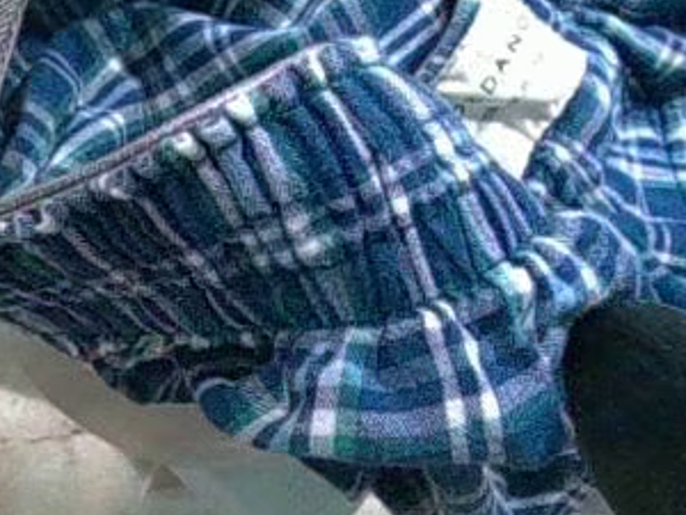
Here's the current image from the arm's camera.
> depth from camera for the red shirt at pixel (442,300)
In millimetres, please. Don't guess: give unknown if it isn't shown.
unknown
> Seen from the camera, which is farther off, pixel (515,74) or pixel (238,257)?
pixel (515,74)
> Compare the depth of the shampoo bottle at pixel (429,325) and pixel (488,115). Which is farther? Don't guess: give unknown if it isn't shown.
unknown
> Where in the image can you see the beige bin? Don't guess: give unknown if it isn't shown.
unknown
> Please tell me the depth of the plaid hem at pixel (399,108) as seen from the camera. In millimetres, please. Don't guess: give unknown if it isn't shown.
89 millimetres
